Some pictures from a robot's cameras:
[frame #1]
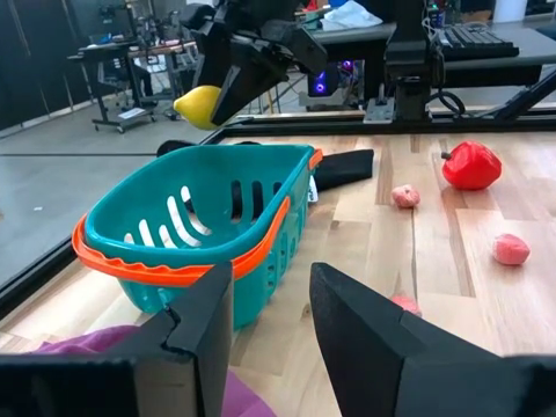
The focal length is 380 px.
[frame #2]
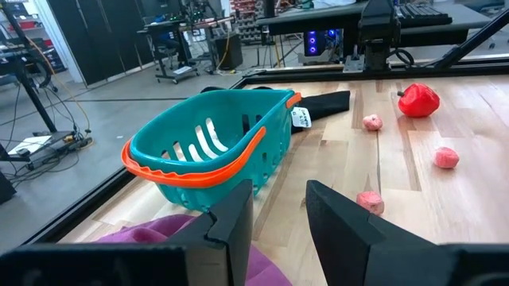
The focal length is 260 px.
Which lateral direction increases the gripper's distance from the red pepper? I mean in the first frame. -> left
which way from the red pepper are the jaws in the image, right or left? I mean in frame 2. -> left
